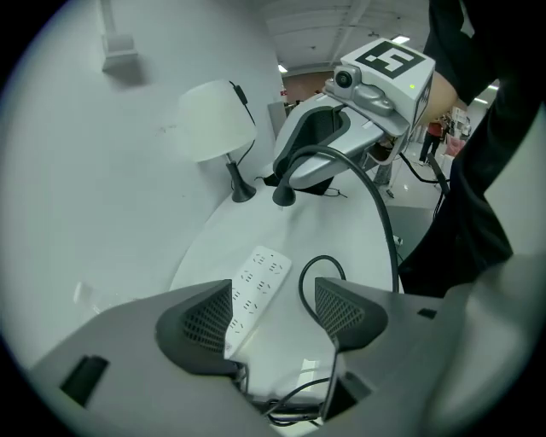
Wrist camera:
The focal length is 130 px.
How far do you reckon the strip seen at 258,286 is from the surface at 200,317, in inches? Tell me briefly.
About 7.4 inches apart.

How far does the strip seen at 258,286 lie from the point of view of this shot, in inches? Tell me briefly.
Looks like 8.7 inches.

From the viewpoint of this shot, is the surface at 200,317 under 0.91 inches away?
No

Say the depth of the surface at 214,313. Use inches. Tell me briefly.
Roughly 2.5 inches from the viewpoint.

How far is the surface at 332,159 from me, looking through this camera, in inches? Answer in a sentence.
It's 3.8 inches away.

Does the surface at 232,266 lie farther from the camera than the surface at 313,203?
No

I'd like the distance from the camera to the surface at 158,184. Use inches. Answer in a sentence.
It's about 10.3 inches away.

